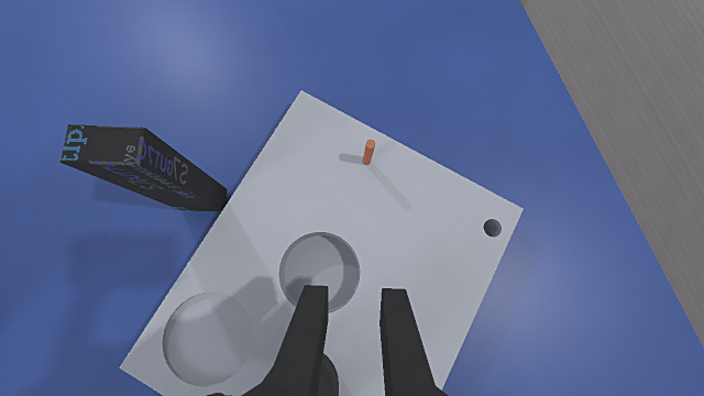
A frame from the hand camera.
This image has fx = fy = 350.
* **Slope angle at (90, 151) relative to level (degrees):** 0°
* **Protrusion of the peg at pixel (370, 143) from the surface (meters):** 0.029 meters
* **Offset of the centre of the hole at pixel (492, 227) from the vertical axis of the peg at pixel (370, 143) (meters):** 0.084 meters
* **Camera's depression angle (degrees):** 78°
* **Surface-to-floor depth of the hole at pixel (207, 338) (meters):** 0.003 meters
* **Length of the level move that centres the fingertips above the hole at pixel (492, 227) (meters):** 0.092 meters
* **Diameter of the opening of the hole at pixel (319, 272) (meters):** 0.045 meters
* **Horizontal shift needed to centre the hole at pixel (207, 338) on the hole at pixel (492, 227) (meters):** 0.170 meters
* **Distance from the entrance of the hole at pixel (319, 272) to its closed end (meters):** 0.019 meters
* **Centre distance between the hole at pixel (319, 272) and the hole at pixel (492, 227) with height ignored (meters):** 0.104 meters
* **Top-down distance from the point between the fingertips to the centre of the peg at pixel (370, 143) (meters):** 0.079 meters
